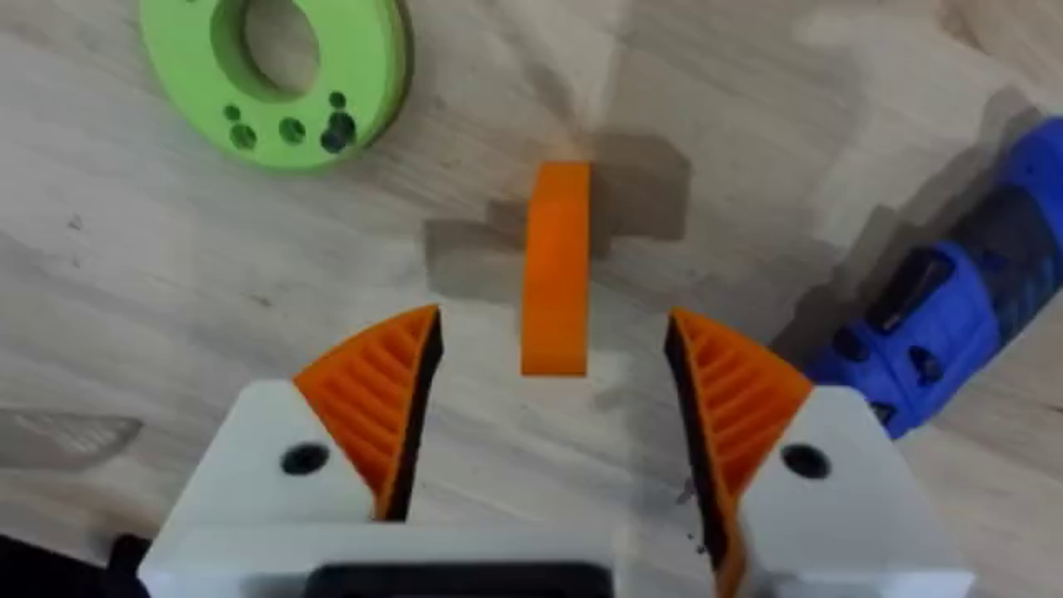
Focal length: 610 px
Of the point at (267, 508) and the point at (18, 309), the point at (267, 508) is higher.
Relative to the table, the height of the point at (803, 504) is 7 inches.
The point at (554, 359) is 4 inches above the table.
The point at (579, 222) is 2 inches above the table.
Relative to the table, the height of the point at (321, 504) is 7 inches.
